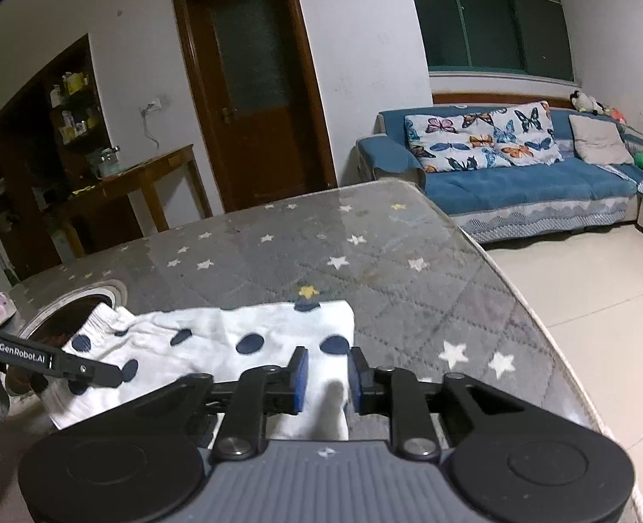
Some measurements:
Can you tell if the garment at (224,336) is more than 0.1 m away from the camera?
yes

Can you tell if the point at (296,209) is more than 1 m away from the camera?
no

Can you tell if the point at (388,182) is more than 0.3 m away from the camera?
yes

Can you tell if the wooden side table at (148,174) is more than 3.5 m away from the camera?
no

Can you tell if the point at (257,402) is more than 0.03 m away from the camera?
yes

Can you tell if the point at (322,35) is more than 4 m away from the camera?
no

